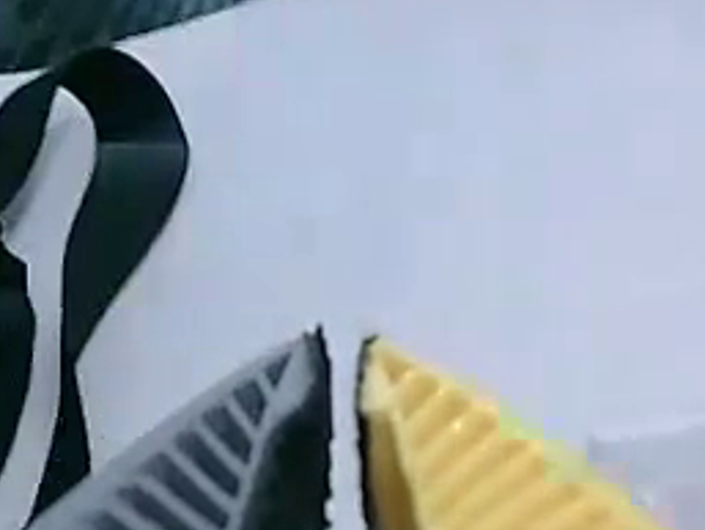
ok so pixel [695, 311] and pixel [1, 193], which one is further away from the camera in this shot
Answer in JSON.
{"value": "pixel [1, 193]"}
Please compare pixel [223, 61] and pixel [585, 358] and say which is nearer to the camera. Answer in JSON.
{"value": "pixel [585, 358]"}
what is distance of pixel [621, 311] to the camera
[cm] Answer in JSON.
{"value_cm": 35.4}
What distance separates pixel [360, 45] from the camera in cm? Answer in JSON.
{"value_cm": 50.6}
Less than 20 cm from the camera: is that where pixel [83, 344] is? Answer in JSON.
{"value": false}
